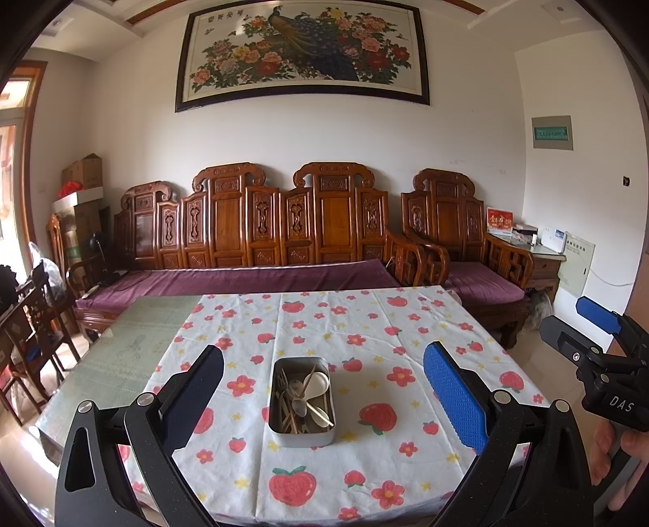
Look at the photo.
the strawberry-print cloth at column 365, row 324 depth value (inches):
30.3
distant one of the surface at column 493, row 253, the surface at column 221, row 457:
surface at column 493, row 253
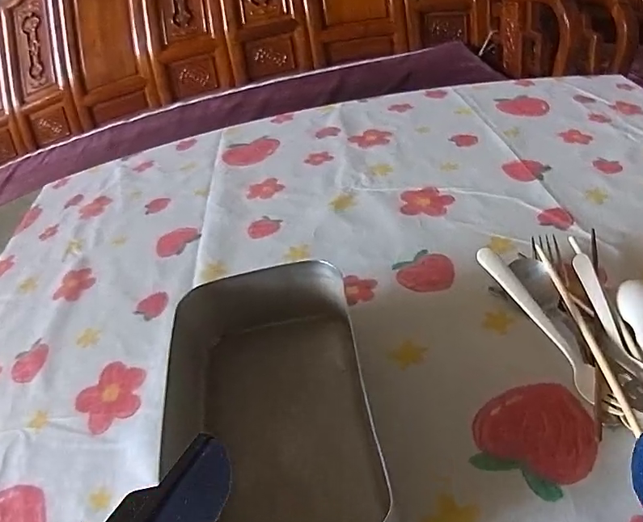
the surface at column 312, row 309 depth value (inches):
15.0
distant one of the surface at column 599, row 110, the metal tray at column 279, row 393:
surface at column 599, row 110
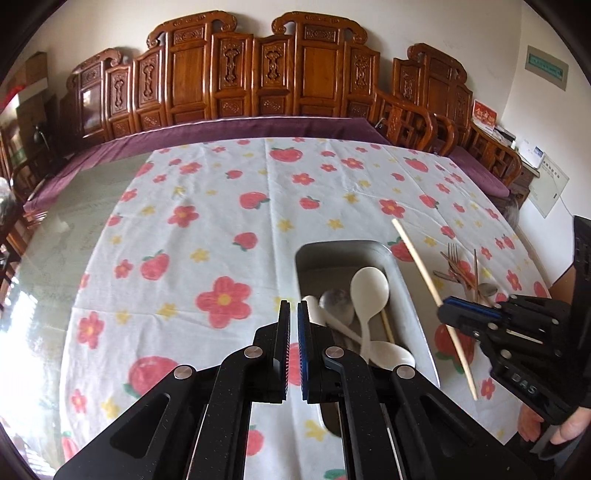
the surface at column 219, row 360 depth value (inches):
8.6
